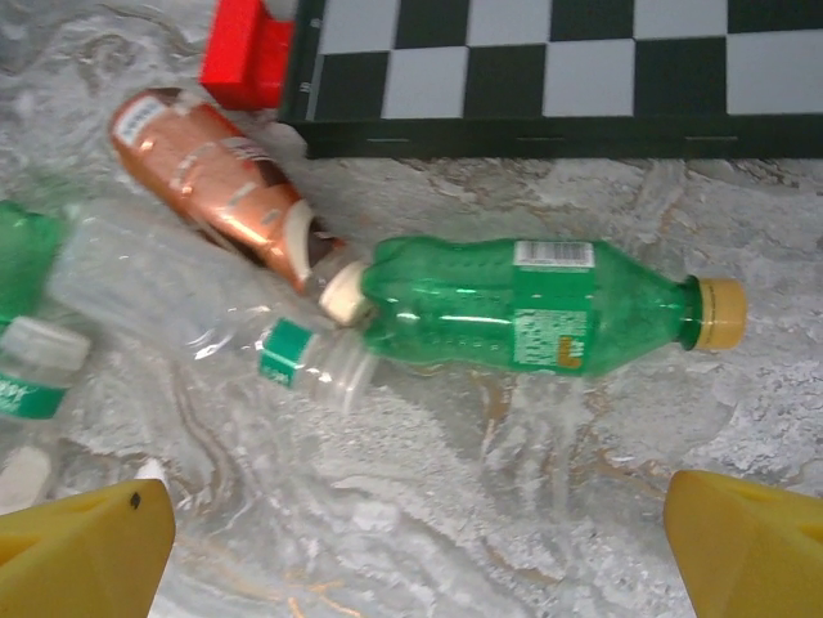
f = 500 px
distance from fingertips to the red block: 294 millimeters
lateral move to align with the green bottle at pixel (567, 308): Right 60 millimeters
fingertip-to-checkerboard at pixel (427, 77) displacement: Right 7 millimeters, up 70 millimeters and forward 211 millimeters
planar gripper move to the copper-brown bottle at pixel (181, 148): Left 117 millimeters and up 38 millimeters
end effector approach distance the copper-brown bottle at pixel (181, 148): 193 millimeters
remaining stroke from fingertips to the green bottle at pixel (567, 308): 109 millimeters
